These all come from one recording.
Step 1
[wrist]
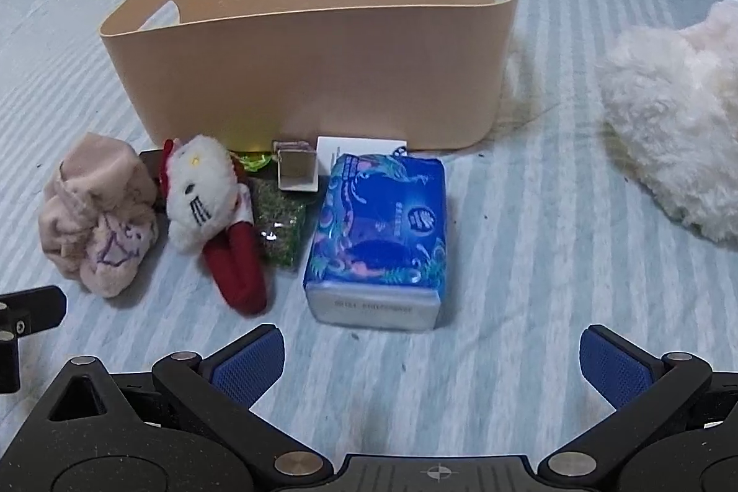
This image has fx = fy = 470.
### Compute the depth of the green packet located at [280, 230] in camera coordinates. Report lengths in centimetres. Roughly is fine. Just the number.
26

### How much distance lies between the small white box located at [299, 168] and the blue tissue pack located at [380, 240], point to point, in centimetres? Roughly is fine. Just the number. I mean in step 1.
7

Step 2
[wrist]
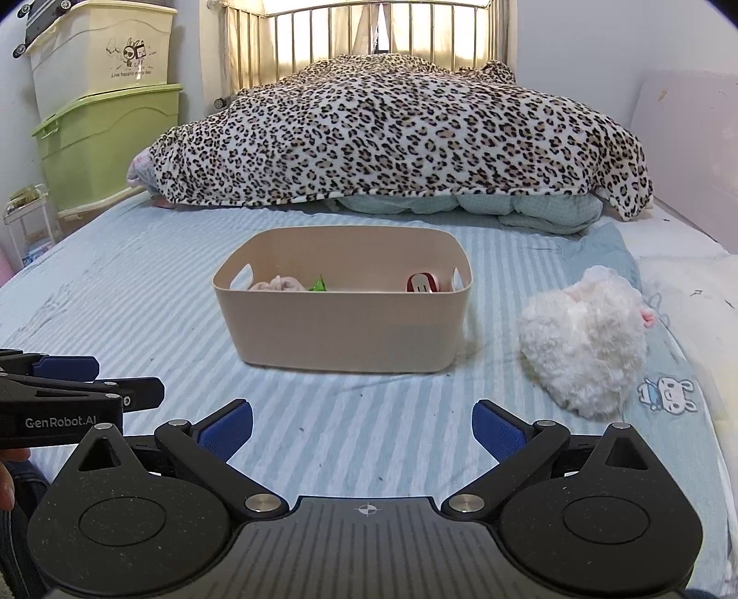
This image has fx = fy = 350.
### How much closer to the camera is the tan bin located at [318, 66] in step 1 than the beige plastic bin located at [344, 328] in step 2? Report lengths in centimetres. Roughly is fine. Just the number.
10

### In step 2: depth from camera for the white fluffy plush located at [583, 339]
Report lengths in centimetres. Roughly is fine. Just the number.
32

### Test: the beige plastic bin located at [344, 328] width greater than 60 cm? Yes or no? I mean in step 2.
no

